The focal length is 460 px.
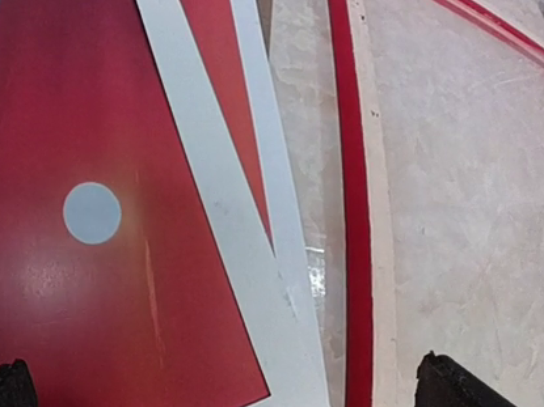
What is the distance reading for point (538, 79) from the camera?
439mm

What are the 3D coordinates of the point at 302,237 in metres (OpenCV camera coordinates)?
(0.014, 0.016, 0.221)

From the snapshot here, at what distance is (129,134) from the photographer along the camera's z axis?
0.196 metres

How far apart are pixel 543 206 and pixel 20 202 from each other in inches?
15.11

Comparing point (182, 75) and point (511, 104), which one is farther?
point (511, 104)

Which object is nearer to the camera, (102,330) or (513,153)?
(102,330)

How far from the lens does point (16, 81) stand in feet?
0.583

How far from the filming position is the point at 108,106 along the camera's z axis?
0.195 metres

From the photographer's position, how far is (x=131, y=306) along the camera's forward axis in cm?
17.4

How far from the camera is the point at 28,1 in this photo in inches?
7.52

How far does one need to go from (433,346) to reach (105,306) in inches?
7.05

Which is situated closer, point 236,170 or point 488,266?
point 236,170

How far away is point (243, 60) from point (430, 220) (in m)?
0.147

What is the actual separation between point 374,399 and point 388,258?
6.9 centimetres

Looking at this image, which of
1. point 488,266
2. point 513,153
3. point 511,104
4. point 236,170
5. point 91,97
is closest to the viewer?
point 91,97

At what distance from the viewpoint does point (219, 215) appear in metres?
0.204

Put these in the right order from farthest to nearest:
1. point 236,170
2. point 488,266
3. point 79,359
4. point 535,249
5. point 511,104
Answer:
point 511,104
point 535,249
point 488,266
point 236,170
point 79,359

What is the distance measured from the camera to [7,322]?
0.149 metres

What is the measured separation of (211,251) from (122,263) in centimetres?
3.9

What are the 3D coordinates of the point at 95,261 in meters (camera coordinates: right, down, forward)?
(-0.069, 0.024, 0.173)

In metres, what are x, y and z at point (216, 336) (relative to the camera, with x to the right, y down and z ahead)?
(-0.022, 0.055, 0.186)

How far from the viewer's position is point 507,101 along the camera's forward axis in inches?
15.03

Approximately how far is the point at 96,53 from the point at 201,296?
4.85 inches
